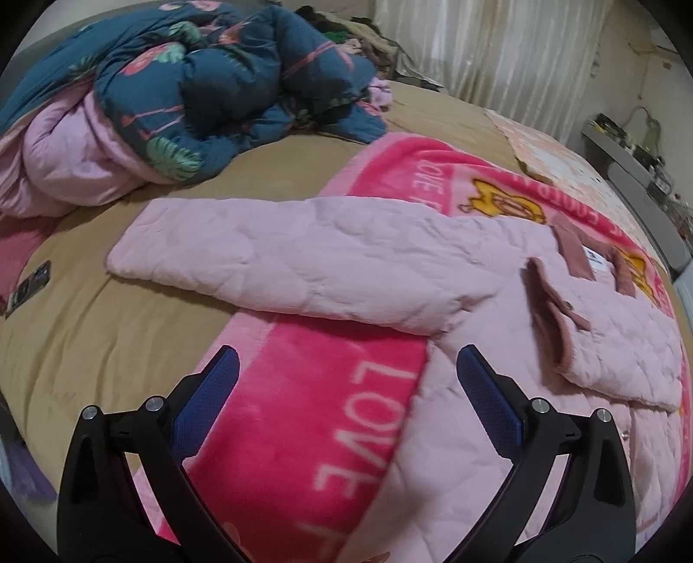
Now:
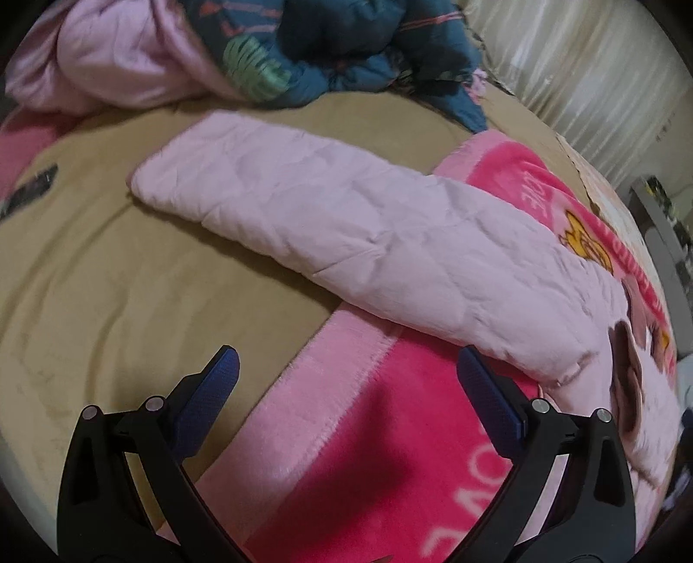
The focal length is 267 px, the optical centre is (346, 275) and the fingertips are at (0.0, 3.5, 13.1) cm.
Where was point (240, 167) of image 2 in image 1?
[169, 238]
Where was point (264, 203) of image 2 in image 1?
[182, 257]
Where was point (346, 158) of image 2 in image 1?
[236, 210]
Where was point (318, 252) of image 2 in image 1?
[211, 279]
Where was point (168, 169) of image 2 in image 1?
[128, 250]
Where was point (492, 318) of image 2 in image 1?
[330, 290]
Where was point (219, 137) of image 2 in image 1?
[156, 219]
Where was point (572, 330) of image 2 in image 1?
[436, 281]
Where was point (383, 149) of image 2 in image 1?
[277, 190]
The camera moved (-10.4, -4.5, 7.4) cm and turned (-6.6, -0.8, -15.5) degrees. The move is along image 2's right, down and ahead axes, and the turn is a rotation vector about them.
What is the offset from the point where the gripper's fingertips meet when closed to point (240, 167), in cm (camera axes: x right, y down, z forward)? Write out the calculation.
Same point in image 1: (169, 238)
Lens distortion: too large to triangulate
Depth by eye ≈ 19.5 cm
Right of the camera ≈ -8.8 cm
Down from the camera ≈ -8.9 cm
From the fingertips = (right, down, depth) - fingertips = (-8.8, -8.9, 19.5) - (0.0, 3.5, 13.1) = (-8.8, -12.4, 6.4) cm
If I closed now, would that point be between the fingertips? no
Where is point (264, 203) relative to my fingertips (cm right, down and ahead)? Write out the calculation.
Same point in image 1: (182, 257)
Lens distortion: too large to triangulate
Depth by eye ≈ 17.3 cm
Right of the camera ≈ -5.6 cm
Down from the camera ≈ -5.0 cm
From the fingertips = (right, down, depth) - fingertips = (-5.6, -5.0, 17.3) - (0.0, 3.5, 13.1) = (-5.6, -8.5, 4.2) cm
If I closed now, would that point be between the fingertips? no
